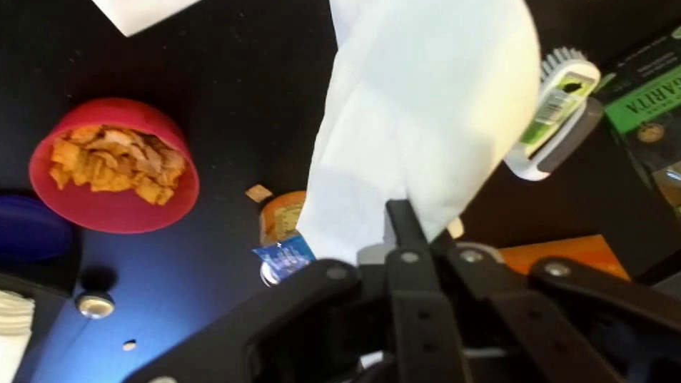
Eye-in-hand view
<question>Can you estimate how wide the snack bowl at x=113, y=212 actually is?</question>
<answer>About 12.4 centimetres.</answer>
<question>Find the real distance, not the image one, between the snack bowl at x=113, y=212 and the white napkin at x=431, y=98.</question>
<answer>About 35.5 centimetres.</answer>
<question>Which is more close to camera, the white napkin at x=431, y=98 or the snack bowl at x=113, y=212?</question>
<answer>The white napkin.</answer>
